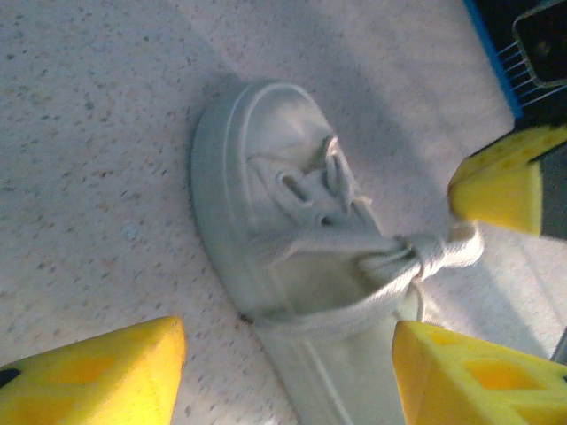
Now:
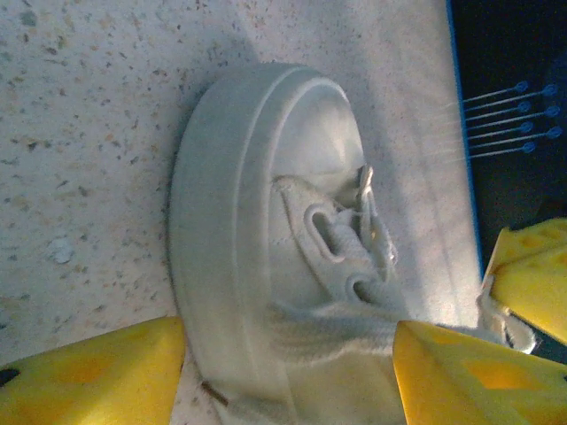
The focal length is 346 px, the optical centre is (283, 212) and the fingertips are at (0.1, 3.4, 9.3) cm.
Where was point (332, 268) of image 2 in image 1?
[303, 211]
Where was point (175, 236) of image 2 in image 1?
[199, 215]
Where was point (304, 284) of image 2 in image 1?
[283, 223]
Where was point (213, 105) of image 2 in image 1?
[205, 124]
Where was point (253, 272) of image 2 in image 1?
[245, 221]
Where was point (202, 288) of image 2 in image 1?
[219, 243]
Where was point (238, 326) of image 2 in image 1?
[246, 262]
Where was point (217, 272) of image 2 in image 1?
[225, 229]
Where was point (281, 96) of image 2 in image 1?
[243, 104]
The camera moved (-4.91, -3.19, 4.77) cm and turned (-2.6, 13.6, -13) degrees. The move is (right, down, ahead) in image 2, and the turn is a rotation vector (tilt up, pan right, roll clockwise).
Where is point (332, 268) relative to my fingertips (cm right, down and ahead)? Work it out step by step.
In image 1: (303, 211)
Lens distortion: small
Corrected for the turn = (303, 211) rotated by (2.6, -13.6, 13) degrees = (222, 190)
Disparity in x = 222 - 332 = -110 px
Pixels from centre = 222 - 283 = -61 px
Depth = (focal length · move right - pixels from centre · move ahead) / disparity = (346 · (-4.91) - (-61) · 4.77) / (-110) = (-1698.86 - (-290.97)) / (-110) = -1407.89 / (-110) = 12.8 cm
Right of the camera = (x - centre x) · depth / focal length = (332 - 283) · 12.8 / 346 = 1.8 cm
Down from the camera = (y - centre y) · depth / focal length = (268 - 212) · 12.8 / 346 = 2.1 cm
Offset = (right, down, depth) - fingertips = (1.8, 2.1, 12.8) - (0.1, 3.4, 9.3) = (1.7, -1.3, 3.5) cm
If I closed now, would that point be between the fingertips? no
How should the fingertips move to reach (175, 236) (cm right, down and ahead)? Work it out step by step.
In image 1: (199, 215)
Lens distortion: small
Corrected for the turn = (199, 215) rotated by (2.6, -13.6, 13) degrees = (109, 168)
Disparity in y = 168 - 236 = -68 px
Pixels from centre = 168 - 212 = -44 px
Depth = (focal length · move down - pixels from centre · move ahead) / disparity = (346 · (-3.19) - (-44) · 4.77) / (-68) = (-1103.74 - (-209.88)) / (-68) = -893.86 / (-68) = 13.1 cm
Right of the camera = (x - centre x) · depth / focal length = (175 - 283) · 13.1 / 346 = -4.1 cm
Down from the camera = (y - centre y) · depth / focal length = (236 - 212) · 13.1 / 346 = 0.9 cm
Offset = (right, down, depth) - fingertips = (-4.1, 0.9, 13.1) - (0.1, 3.4, 9.3) = (-4.2, -2.5, 3.8) cm
If I closed now, would that point be between the fingertips? no
